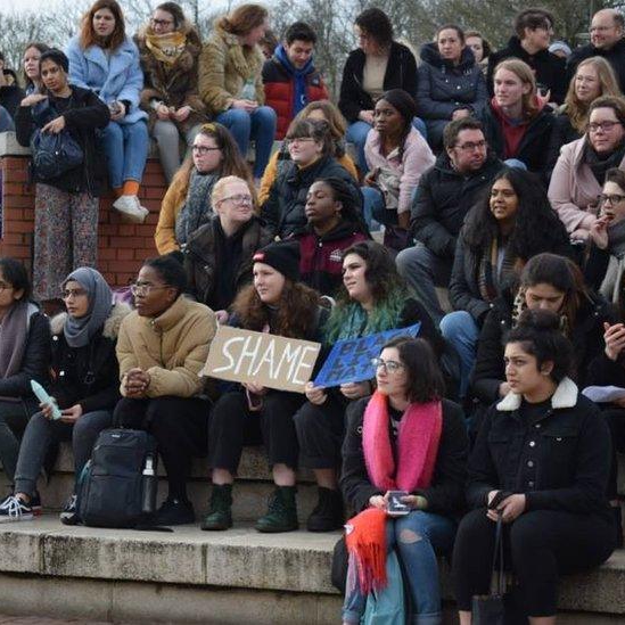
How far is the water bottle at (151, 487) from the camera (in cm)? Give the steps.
Edge pixels: (150, 454), (150, 513)
True size ≈ 31.8 cm
Size in pixels = 513 − 454 = 59 px
Focal length ≈ 1880 px
Depth = focal length × true size ÷ size in pixels = 1880 × 31.8 ÷ 59 = 1013.3 cm
